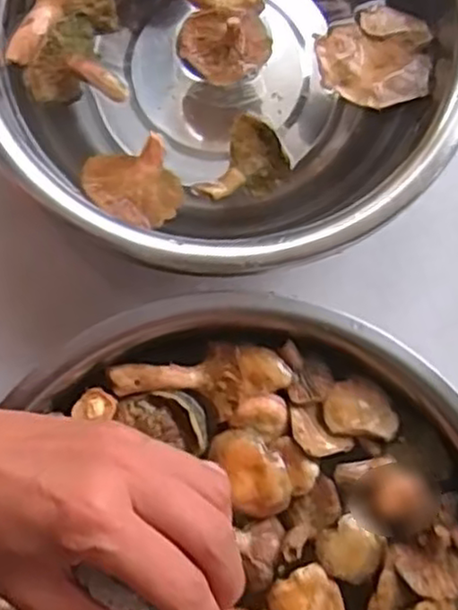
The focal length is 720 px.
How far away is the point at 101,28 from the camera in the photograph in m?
0.483

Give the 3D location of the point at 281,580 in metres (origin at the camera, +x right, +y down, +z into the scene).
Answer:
(0.031, 0.161, 0.438)

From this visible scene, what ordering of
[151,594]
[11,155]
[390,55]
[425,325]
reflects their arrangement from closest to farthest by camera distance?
[151,594], [11,155], [390,55], [425,325]

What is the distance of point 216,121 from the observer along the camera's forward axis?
576 mm

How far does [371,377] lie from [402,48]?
0.220 m

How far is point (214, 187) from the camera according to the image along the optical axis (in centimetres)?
45.5

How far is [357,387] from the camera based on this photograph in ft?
1.488

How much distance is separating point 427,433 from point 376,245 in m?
0.164

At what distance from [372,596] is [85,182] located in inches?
11.98

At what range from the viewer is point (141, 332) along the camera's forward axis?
0.429 meters

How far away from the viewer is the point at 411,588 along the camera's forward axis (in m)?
0.438

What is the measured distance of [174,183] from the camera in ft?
1.547

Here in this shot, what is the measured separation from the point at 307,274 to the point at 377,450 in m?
0.150

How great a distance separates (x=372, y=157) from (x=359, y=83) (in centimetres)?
5.0

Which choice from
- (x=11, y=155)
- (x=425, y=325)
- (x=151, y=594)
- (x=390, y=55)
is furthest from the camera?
(x=425, y=325)

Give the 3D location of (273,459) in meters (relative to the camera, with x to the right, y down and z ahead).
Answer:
(0.027, 0.093, 0.444)

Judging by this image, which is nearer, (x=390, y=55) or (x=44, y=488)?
(x=44, y=488)

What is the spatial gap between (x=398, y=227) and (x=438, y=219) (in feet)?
0.105

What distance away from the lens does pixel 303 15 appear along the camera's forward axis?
534 millimetres

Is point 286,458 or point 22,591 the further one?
point 286,458

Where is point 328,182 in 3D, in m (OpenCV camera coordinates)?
(0.069, -0.086, 0.497)

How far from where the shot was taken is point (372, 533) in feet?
1.462

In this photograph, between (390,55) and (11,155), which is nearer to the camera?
(11,155)
